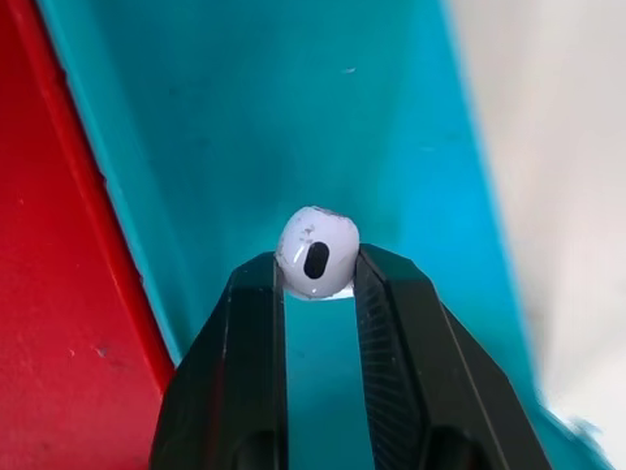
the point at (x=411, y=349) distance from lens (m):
0.066
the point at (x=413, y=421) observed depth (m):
0.062
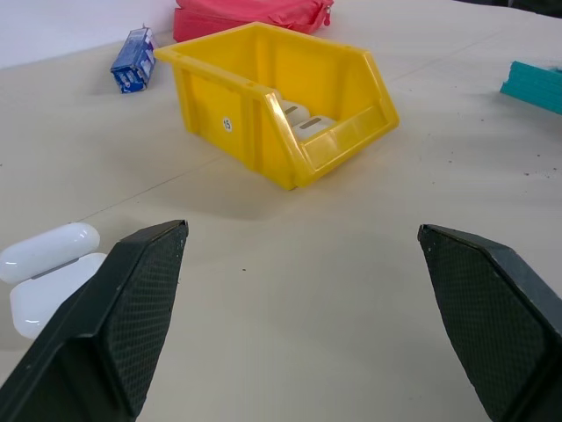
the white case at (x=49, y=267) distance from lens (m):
0.195
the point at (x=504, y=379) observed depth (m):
0.065
